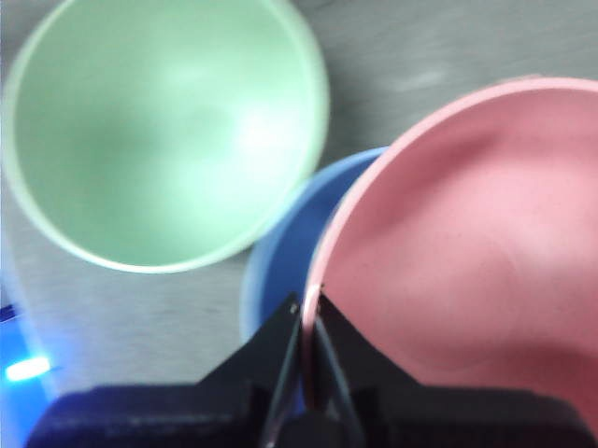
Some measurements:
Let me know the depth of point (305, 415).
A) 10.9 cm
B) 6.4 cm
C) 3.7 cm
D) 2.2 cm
B)
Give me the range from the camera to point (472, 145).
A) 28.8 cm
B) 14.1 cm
B)
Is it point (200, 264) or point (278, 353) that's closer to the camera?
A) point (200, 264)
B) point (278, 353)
B)
